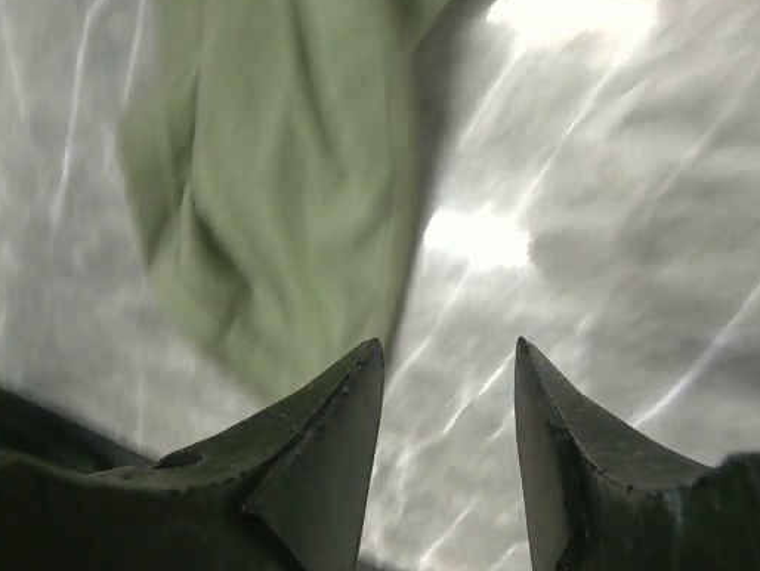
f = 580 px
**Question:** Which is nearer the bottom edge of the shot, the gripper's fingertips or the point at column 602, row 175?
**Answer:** The gripper's fingertips

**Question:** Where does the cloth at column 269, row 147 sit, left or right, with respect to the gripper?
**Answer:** Left

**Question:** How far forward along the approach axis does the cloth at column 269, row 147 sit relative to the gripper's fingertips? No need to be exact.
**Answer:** 11cm

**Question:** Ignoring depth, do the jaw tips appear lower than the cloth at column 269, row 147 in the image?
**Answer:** Yes

